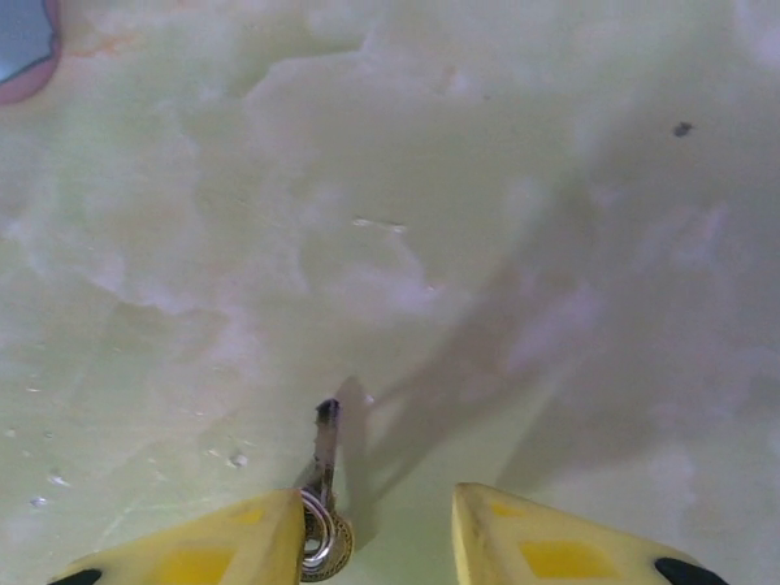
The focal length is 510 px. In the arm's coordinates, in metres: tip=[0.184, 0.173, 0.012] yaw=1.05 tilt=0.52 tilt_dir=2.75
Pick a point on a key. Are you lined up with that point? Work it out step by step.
Key: at (326, 449)
Where the gripper would land: (379, 501)
Gap right in the picture ≈ -0.010 m
Gap up in the picture ≈ 0.010 m
Picture right, in the arm's axes = (cos(yaw), sin(yaw)) = (cos(1.05), sin(1.05)) = (0.498, 0.867)
Picture up, in the arm's axes = (-sin(yaw), cos(yaw)) = (-0.867, 0.498)
Move = gap right × picture right + gap up × picture up = -0.010 × (0.498, 0.867) + 0.010 × (-0.867, 0.498) = (-0.014, -0.004) m
Goal = tip + move = (0.184, 0.173) + (-0.014, -0.004) = (0.170, 0.169) m
Length of the move = √((-0.014)² + (-0.004)²) = 0.015 m
Lined up (within 0.02 m)? 0.015 < 0.02, so yes
